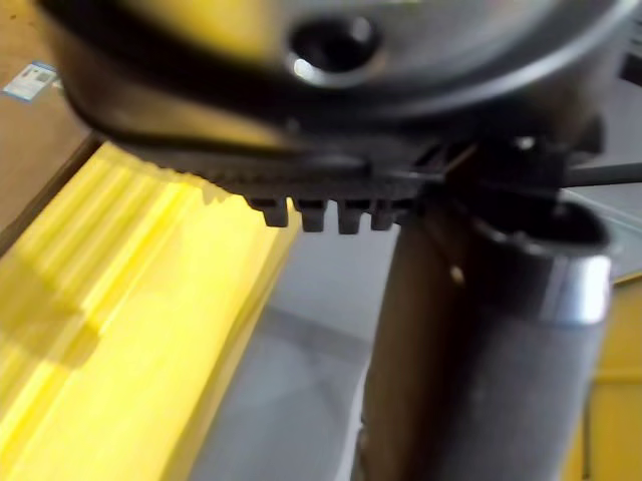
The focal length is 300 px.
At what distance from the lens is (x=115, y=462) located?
172 mm

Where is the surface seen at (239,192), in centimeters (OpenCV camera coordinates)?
(-2.3, -1.5, 7.0)

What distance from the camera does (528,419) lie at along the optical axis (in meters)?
0.043

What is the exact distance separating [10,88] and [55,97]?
0.057 meters

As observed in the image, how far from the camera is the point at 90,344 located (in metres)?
0.127

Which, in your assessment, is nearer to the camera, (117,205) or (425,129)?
(425,129)

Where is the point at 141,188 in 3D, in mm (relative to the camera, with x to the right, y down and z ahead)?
(-90, -32, 140)

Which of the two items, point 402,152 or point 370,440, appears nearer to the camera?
point 402,152

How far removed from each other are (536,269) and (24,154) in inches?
19.08

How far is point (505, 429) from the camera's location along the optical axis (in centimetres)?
4.4

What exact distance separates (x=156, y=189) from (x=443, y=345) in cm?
14.6

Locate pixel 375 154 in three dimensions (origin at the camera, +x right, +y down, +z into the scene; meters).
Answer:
(0.007, -0.017, 0.050)

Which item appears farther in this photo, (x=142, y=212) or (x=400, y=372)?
(x=142, y=212)

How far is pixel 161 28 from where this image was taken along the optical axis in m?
0.039

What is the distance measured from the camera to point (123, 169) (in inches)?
5.50

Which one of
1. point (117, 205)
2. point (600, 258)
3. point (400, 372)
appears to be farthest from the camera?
point (117, 205)

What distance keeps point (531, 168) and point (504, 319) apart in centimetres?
2.7

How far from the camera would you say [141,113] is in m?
0.046

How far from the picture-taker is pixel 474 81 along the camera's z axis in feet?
0.132

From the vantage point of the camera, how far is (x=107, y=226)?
0.131 m

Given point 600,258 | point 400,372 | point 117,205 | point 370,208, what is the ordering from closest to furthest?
point 600,258 < point 400,372 < point 370,208 < point 117,205

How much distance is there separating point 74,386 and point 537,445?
6.49 inches
